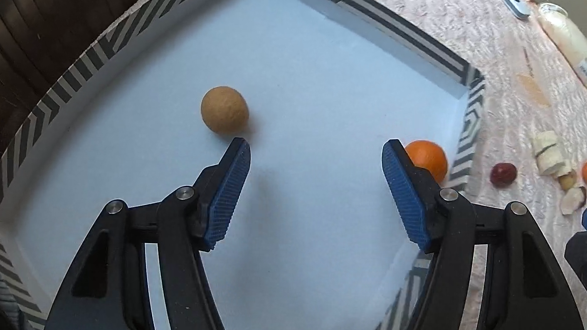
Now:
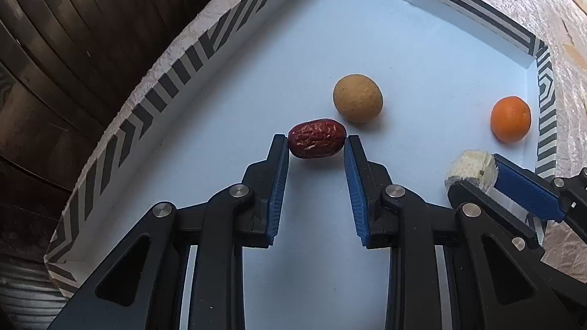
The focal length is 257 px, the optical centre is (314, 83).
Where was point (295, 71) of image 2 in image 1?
[183, 78]
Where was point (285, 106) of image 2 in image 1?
[165, 111]
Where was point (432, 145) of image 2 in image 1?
[304, 173]
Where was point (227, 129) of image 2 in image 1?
[116, 125]
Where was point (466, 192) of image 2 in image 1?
moved
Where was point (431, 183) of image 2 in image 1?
[293, 214]
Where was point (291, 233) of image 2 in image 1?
hidden
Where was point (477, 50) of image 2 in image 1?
[396, 75]
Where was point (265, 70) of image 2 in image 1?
[158, 74]
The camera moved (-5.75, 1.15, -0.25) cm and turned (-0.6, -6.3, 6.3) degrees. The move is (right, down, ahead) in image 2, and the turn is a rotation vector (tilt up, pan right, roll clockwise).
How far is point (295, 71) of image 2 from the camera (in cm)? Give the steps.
Match in image 1: (183, 78)
Lens distortion: too large to triangulate
Estimated depth ~ 16.5 cm
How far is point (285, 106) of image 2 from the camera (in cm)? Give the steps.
Match in image 1: (165, 111)
Lens distortion: too large to triangulate
Estimated depth ~ 15.2 cm
